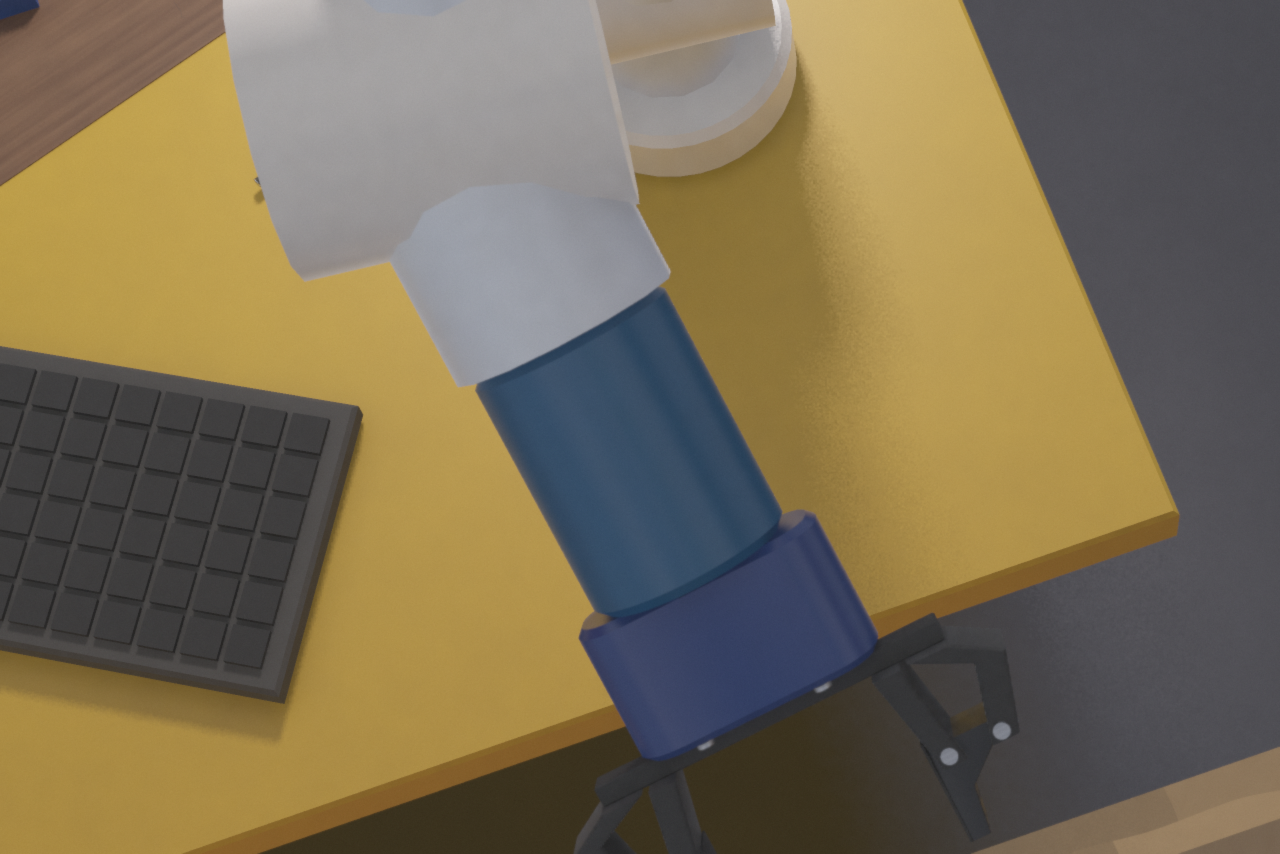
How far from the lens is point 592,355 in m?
0.73

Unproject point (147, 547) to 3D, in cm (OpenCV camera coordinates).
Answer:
(-20.5, 5.0, 123.5)

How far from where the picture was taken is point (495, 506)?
124.2 cm

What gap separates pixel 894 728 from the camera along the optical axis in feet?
6.42

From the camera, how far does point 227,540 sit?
4.041 ft

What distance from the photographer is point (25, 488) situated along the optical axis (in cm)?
125.2

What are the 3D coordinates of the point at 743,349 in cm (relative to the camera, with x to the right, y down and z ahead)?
(4.4, -3.3, 125.4)

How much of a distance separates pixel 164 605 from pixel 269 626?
46 millimetres

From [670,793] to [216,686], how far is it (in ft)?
1.58

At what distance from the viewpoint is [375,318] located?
4.202ft

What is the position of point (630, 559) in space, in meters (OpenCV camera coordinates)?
(-0.002, 0.033, 0.744)

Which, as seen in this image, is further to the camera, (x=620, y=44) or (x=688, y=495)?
(x=620, y=44)

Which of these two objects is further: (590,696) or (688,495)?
(590,696)

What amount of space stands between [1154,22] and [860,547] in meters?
1.01

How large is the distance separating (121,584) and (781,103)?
0.35 m

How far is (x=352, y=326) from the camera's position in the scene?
1.28 metres

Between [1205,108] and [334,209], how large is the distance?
146.3 centimetres

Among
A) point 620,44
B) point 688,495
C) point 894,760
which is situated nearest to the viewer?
point 688,495

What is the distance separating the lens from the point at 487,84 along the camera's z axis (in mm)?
711

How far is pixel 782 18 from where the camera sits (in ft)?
4.17

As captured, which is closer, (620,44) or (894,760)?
(620,44)

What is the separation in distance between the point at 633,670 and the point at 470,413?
0.51m

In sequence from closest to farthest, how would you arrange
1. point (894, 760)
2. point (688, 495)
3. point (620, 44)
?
point (688, 495) < point (620, 44) < point (894, 760)
